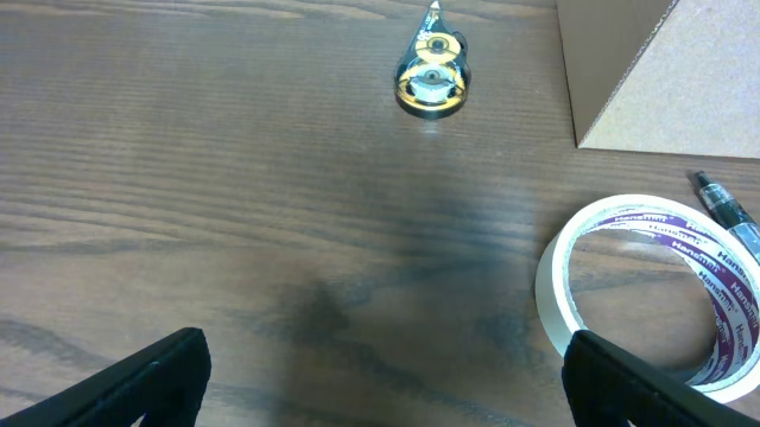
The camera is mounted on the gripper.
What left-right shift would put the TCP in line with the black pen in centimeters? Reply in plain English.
Taken left-right from the claw, the black pen is located 17.5 centimeters to the right.

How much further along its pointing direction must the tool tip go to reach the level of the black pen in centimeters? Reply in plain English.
For the fingertips to be even with the black pen, the arm must advance 10.3 centimeters.

